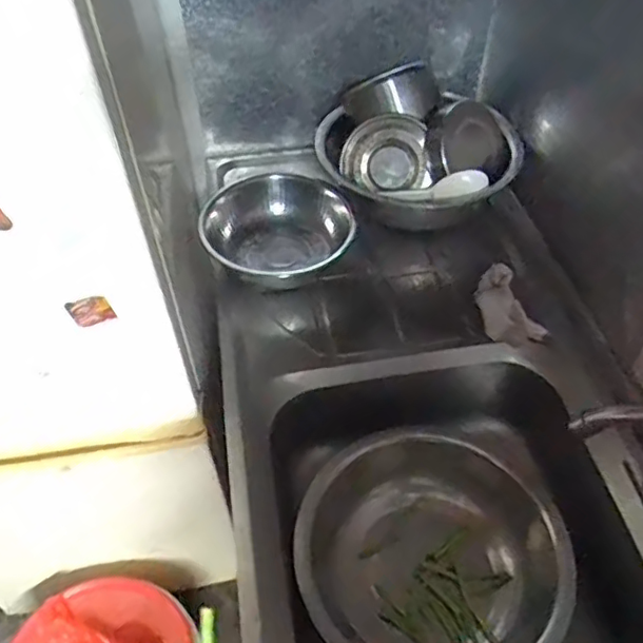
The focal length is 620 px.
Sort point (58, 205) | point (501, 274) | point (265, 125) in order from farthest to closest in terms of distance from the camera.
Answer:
1. point (265, 125)
2. point (501, 274)
3. point (58, 205)

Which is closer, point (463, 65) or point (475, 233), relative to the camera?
point (475, 233)

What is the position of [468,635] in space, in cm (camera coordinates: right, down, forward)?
(19.4, 41.3, 81.5)

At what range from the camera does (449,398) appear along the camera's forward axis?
104.8 cm

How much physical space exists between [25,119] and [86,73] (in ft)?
0.214

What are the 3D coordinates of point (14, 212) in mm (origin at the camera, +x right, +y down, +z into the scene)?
(-281, -100, 565)

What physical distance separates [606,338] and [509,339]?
0.139 meters

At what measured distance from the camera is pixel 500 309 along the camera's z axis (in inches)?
35.35

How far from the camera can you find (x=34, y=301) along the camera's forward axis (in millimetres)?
656

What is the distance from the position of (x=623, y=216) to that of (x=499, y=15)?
0.433m

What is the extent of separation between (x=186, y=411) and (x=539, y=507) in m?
0.496

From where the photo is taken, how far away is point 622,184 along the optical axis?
87.3cm

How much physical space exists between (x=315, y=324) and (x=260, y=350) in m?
0.096

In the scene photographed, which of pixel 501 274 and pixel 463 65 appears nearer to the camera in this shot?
pixel 501 274

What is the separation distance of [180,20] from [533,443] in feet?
2.866

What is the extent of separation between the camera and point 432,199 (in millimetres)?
1026

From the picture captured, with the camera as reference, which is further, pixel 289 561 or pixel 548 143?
pixel 548 143

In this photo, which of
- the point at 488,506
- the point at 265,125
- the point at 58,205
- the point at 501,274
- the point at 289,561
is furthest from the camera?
the point at 265,125

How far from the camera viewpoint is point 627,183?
2.824ft

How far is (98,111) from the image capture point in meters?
0.514

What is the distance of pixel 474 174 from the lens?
1009 mm

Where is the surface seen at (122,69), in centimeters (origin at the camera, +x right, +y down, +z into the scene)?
(-35.8, -45.5, 111.3)

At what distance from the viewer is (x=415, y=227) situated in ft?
3.414
